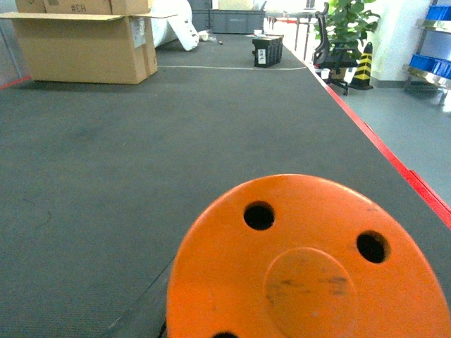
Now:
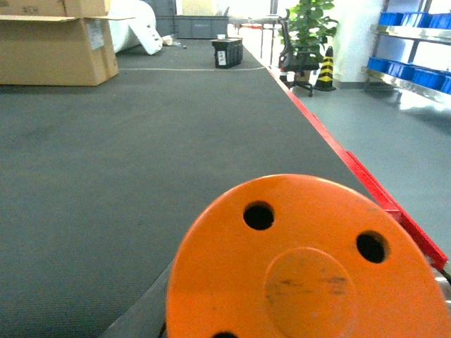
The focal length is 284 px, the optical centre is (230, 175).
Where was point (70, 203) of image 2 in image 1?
[120, 216]
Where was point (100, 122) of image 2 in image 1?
[143, 124]
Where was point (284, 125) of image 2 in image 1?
[333, 135]
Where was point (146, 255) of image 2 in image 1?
hidden
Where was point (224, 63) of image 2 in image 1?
[264, 61]
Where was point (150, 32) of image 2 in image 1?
[187, 27]
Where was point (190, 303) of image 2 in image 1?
moved
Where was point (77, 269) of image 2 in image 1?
[132, 294]
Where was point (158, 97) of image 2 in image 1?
[199, 98]
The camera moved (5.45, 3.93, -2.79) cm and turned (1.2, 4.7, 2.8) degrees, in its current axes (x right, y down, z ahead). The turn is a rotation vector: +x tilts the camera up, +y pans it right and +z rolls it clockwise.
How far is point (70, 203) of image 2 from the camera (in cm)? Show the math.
Same point in image 1: (120, 216)
Lens distortion: small
With the camera's turn undone = (120, 216) rotated by (-1.2, -4.7, -2.8) degrees = (94, 230)
Parallax in y = 230 − 203 = 27 px
Pixels from centre = 230 − 175 = 55 px
Depth = (focal length × move down − pixels from centre × move ahead) / parallax = (284 × 3.93 − 55 × (-2.79)) / 27 = (1116.12 − (-153.45)) / 27 = 1269.57 / 27 = 47.0 cm
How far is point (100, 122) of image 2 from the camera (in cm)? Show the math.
Same point in image 1: (143, 124)
Lens distortion: small
With the camera's turn undone = (143, 124) rotated by (-1.2, -4.7, -2.8) degrees = (115, 134)
Parallax in x = 115 − 100 = 15 px
Pixels from centre = 115 − 230 = -115 px
Depth = (focal length × move right − pixels from centre × move ahead) / parallax = (284 × 5.45 − (-115) × (-2.79)) / 15 = (1547.8 − 320.85) / 15 = 1226.95 / 15 = 81.8 cm
